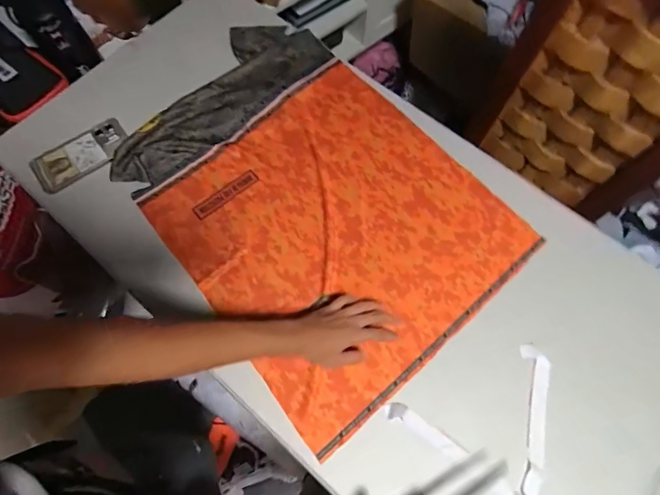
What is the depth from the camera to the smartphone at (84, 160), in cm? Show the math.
Edge pixels: (37, 180), (124, 131)
True span across the view ≈ 18.2 cm
Span in the image = √((124 − 37)² + (180 − 131)²) = 100 px
Focal length ≈ 390 px
Depth = focal length × true span ÷ span in the image = 390 × 18.2 ÷ 100 = 71.0 cm
